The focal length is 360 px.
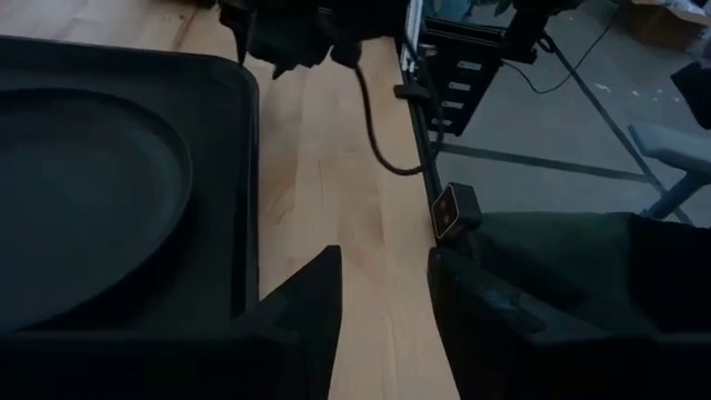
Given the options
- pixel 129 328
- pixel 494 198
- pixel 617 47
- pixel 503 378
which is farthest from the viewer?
pixel 617 47

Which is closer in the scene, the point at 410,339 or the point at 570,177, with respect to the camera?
the point at 410,339

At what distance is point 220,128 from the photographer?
0.41 m

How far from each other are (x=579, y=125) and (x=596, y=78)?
875 mm

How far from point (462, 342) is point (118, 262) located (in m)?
0.29

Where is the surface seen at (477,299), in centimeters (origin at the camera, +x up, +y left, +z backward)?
(-1.9, -2.4, -7.3)

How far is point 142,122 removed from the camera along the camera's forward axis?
37.9cm

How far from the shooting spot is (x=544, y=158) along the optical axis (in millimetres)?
2066

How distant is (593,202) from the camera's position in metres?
1.91

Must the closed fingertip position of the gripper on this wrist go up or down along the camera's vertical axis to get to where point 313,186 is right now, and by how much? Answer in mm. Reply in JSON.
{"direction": "up", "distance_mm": 38}

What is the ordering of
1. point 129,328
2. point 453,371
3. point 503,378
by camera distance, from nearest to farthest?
point 503,378 < point 453,371 < point 129,328

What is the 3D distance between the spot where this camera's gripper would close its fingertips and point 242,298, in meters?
0.21

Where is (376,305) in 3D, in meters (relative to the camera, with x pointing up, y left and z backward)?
(-0.090, -0.016, -0.319)

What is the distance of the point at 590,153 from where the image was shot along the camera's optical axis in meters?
2.20

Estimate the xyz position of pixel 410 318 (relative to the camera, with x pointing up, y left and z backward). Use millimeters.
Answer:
(-102, -46, -319)

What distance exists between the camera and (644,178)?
2162 millimetres

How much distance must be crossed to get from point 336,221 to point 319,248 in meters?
0.04

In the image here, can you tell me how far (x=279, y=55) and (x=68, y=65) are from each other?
28.8 centimetres

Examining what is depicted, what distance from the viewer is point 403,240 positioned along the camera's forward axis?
14.62 inches

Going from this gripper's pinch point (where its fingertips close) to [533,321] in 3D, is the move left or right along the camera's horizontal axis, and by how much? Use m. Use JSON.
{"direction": "right", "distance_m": 0.021}

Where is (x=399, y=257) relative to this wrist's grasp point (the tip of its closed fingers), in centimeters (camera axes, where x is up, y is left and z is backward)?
(-3.4, -3.1, -24.7)

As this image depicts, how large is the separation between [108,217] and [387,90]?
1.287 feet

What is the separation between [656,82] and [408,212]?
3.92 m

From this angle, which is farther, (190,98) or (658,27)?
(658,27)

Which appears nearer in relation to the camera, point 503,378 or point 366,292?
point 503,378

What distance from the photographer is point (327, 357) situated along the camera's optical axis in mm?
81

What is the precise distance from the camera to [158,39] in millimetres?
501
